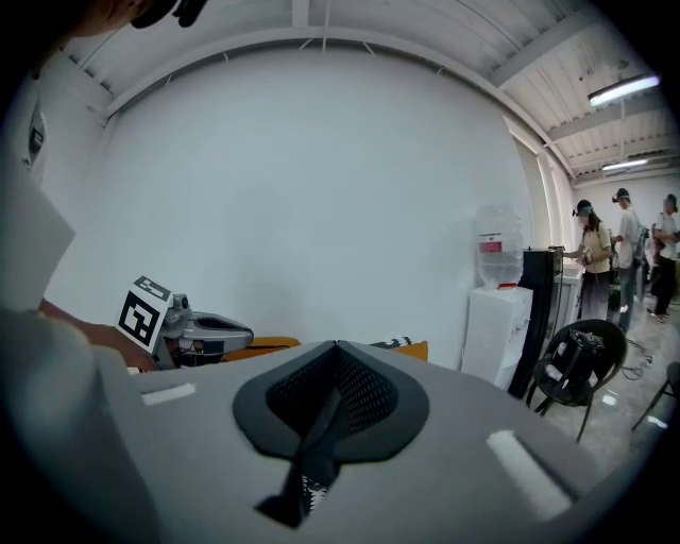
[request] For this image, determine the depth of the spot at pixel column 206, row 169.
[reply] 62.8 cm
[request] How far off is the spot at pixel column 403, row 252 from whoever took this picture?
[reply] 78.1 cm
[request] Tell me the distance from the viewpoint to the spot at pixel column 477, row 190.
[reply] 83.8 cm
[request] Find the depth of the spot at pixel column 379, row 147.
[reply] 73.8 cm
